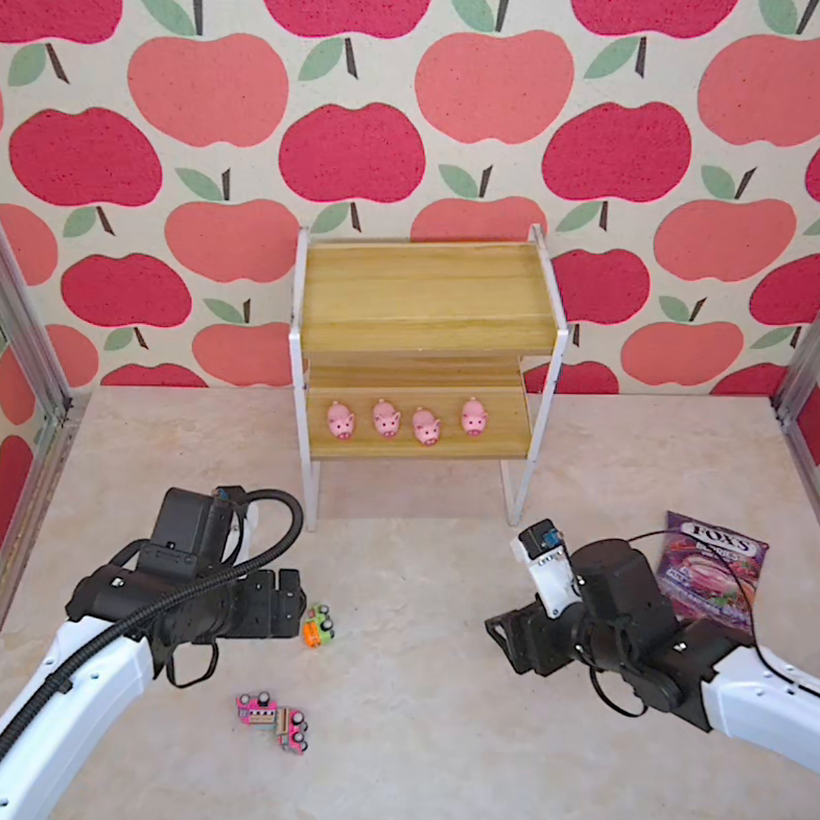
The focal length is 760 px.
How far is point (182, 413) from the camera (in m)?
1.225
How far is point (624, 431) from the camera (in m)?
1.202
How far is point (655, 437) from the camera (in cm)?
118.9
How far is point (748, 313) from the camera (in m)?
1.159
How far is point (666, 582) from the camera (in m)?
0.995
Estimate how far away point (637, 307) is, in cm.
115.1
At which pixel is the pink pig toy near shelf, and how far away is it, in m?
(474, 416), 0.963 m
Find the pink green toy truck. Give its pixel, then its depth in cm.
(291, 724), 87.4 cm
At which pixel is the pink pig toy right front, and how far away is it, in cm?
(385, 418), 95.9 cm
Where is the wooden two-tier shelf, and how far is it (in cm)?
(432, 348), 82.3 cm
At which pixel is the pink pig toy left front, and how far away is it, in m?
(340, 420), 0.958 m
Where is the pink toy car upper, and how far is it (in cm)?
(260, 711), 88.2 cm
